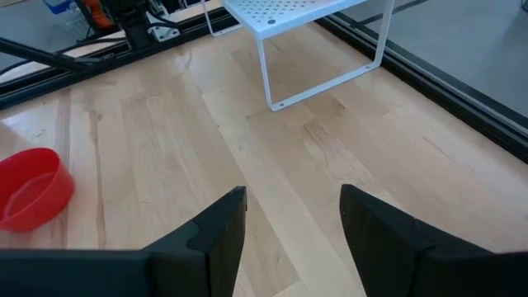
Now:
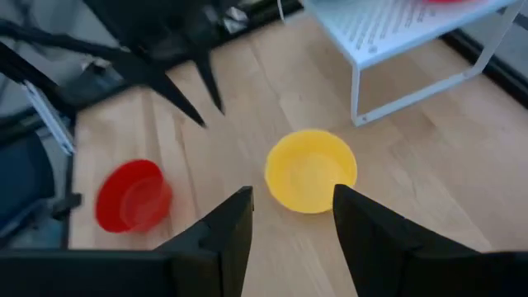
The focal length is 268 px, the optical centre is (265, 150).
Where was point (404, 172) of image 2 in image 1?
[317, 145]
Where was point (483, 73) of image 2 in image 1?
[382, 66]
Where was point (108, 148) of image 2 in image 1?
[6, 150]
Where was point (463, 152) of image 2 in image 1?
[369, 125]
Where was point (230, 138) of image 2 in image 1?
[148, 130]
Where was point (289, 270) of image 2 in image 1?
hidden
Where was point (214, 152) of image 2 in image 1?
[130, 143]
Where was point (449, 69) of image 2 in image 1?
[353, 64]
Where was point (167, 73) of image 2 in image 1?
[93, 78]
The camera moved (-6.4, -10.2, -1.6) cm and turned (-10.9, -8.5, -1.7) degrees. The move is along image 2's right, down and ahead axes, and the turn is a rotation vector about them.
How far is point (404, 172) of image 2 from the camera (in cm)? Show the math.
Match in image 1: (317, 145)
Lens distortion: small
Corrected for the turn = (317, 145) rotated by (10.9, 8.5, 1.7) degrees = (363, 94)
Parallax in y = 94 - 172 = -78 px
Pixels from centre = 94 - 150 = -56 px
Depth = (focal length * move down - pixels from centre * move ahead) / parallax = (268 * (-10.2) - (-56) * (-1.6)) / (-78) = (-2733.6 - 89.6) / (-78) = -2823.2 / (-78) = 36.2 cm
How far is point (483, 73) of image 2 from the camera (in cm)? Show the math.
Match in image 1: (382, 66)
Lens distortion: small
Corrected for the turn = (382, 66) rotated by (10.9, 8.5, 1.7) degrees = (450, 0)
Parallax in y = 0 - 73 = -73 px
Pixels from centre = 0 - 150 = -150 px
Depth = (focal length * move down - pixels from centre * move ahead) / parallax = (268 * (-10.2) - (-150) * (-1.6)) / (-73) = (-2733.6 - 240) / (-73) = -2973.6 / (-73) = 40.7 cm
